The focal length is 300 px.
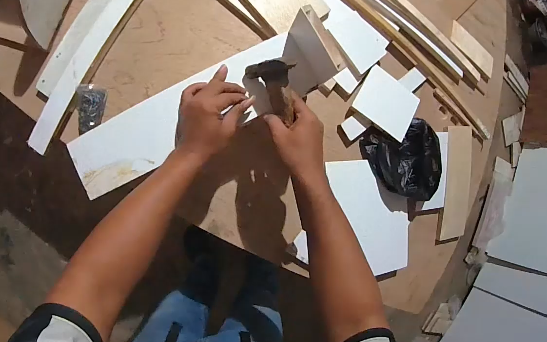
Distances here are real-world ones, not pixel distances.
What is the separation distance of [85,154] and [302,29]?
441 millimetres

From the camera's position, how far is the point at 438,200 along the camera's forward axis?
2.270 ft

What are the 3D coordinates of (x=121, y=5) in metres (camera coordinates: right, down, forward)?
(-0.324, -0.350, 0.512)

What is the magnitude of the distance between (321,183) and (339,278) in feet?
0.459

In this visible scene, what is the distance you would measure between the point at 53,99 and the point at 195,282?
0.887 meters

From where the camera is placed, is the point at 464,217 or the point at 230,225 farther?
the point at 464,217

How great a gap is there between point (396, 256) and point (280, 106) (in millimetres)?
453

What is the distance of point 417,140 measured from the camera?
63.9cm

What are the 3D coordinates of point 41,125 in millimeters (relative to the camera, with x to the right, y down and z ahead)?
(-492, -76, 496)

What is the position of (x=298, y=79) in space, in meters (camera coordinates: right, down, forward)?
(0.045, -0.157, 0.502)

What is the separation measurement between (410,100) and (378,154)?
15.3cm

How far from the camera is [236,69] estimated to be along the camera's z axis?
480mm

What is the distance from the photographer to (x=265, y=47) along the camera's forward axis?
1.601ft

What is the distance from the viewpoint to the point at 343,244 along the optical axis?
407 millimetres

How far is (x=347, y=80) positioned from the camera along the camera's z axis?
63.1 cm

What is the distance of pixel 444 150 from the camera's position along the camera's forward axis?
2.240 feet

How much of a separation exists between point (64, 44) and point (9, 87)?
19.4cm

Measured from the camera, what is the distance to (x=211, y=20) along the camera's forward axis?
0.584m

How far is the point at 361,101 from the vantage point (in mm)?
631
